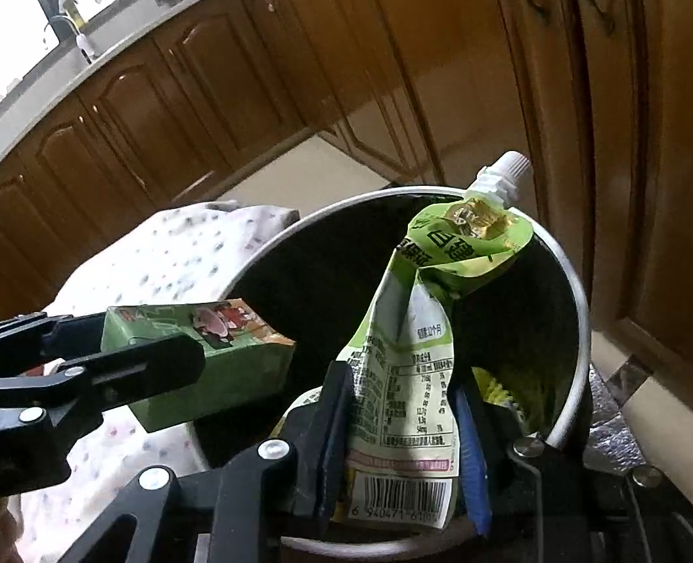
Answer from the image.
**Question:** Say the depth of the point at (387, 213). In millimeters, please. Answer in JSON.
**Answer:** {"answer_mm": 253}

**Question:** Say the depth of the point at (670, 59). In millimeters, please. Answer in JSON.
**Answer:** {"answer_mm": 213}

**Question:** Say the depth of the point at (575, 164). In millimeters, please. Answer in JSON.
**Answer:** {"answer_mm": 410}

